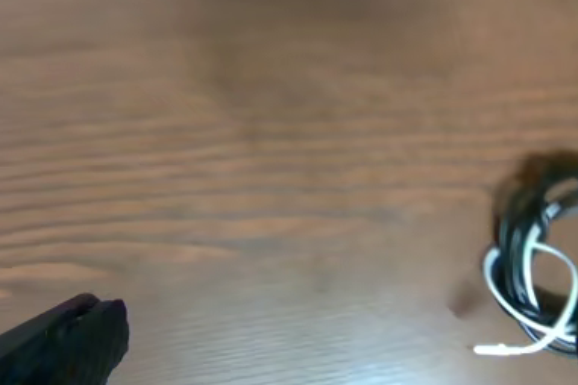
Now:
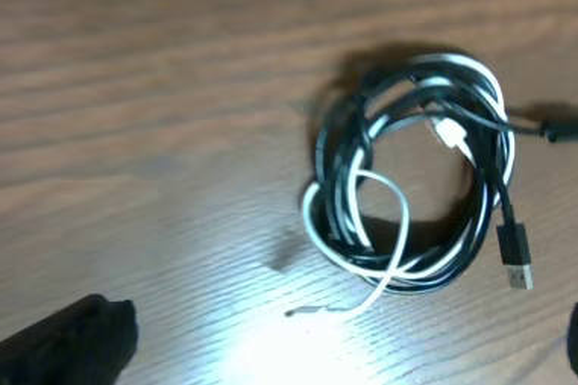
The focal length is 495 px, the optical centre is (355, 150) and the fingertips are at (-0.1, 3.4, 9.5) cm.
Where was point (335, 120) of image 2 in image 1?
[516, 204]
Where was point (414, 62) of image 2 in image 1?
out of view
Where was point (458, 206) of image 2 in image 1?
out of view
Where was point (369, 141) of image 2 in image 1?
[547, 221]
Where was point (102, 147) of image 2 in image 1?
[348, 198]
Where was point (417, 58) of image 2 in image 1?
out of view
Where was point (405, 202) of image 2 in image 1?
[576, 275]
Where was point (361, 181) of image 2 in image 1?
[535, 253]
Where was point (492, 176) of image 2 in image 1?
out of view
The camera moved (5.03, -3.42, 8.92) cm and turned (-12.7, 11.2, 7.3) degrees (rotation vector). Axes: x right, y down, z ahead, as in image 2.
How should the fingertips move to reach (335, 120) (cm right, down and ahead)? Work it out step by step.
In image 1: (516, 204)
Lens distortion: small
With the camera's turn undone = (516, 204) rotated by (12.7, -11.2, -7.3) degrees = (413, 80)
Shift in x = 413 - 335 = 78 px
Pixels from centre = 413 - 355 = 58 px
Depth = (focal length * move right - pixels from centre * move ahead) / shift = (495 * 5.03 - 58 * 8.92) / 78 = (2489.85 - 517.36) / 78 = 1972.49 / 78 = 25.3 cm
Right of the camera = (x - centre x) * depth / focal length = (335 - 355) * 25.3 / 495 = -1.0 cm
Down from the camera = (y - centre y) * depth / focal length = (120 - 150) * 25.3 / 495 = -1.5 cm
Offset = (right, down, depth) - fingertips = (-1.0, -1.5, 25.3) - (-0.1, 3.4, 9.5) = (-0.9, -4.9, 15.8) cm
Between the fingers? no
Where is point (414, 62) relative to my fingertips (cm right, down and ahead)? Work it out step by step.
In image 1: out of view, so can't triangulate
Estimated depth: about 25.3 cm
Right of the camera = (x - centre x) * depth / focal length = (414 - 355) * 25.3 / 495 = 3.0 cm
Down from the camera = (y - centre y) * depth / focal length = (62 - 150) * 25.3 / 495 = -4.5 cm
Offset = (right, down, depth) - fingertips = (3.0, -4.5, 25.3) - (-0.1, 3.4, 9.5) = (3.1, -7.9, 15.8) cm
Between the fingers? no
